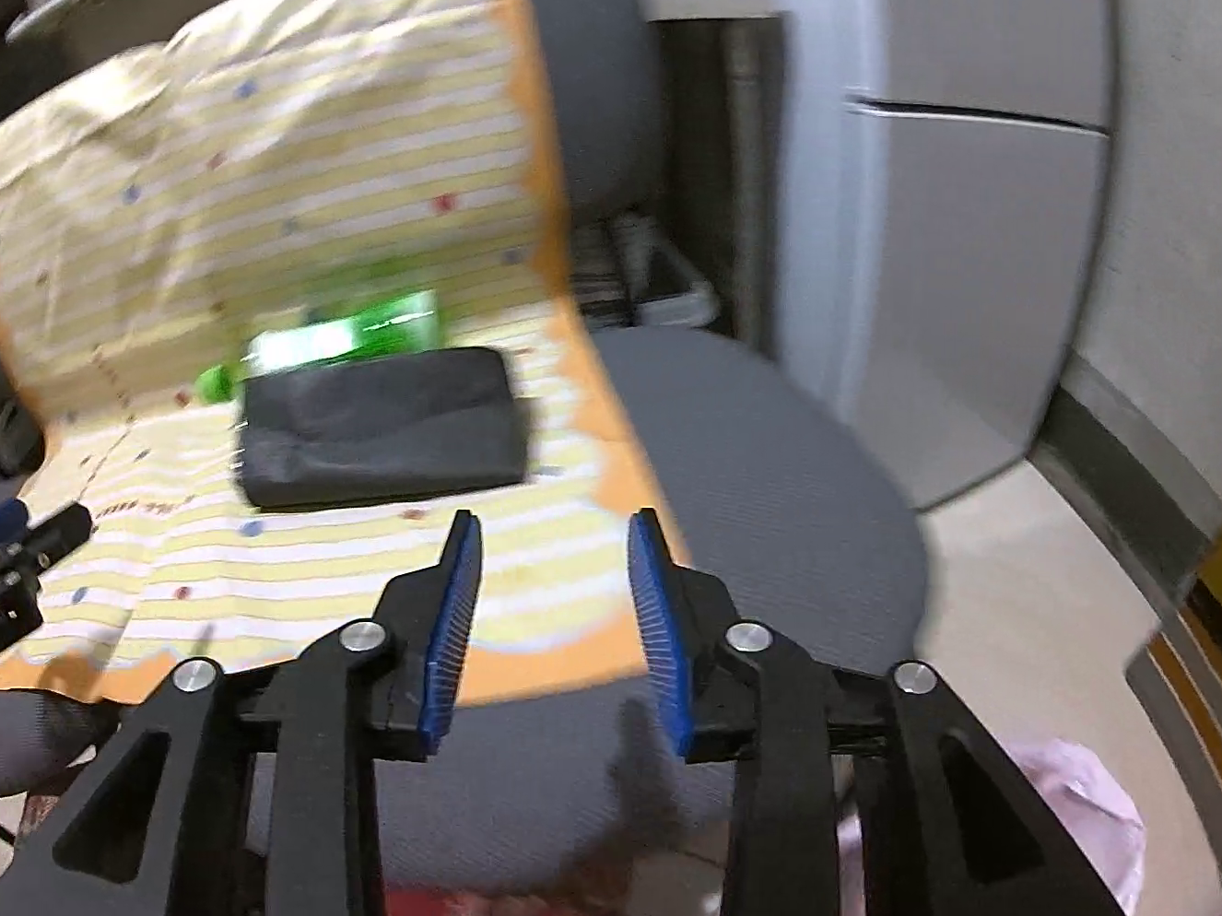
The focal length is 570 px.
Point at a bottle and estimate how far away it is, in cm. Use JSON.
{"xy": [350, 335], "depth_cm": 39.8}
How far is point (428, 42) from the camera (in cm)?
37.1
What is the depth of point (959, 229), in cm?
47.3
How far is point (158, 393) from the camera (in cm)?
45.2
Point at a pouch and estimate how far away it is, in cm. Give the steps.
Position in the image: (382, 427)
Endpoints: (371, 356), (387, 504)
Apparent size = √((387 − 371)² + (504 − 356)²) = 149 px
True size ≈ 8.9 cm
Depth = focal length × true size ÷ apparent size = 570 × 8.9 ÷ 149 = 34.0 cm
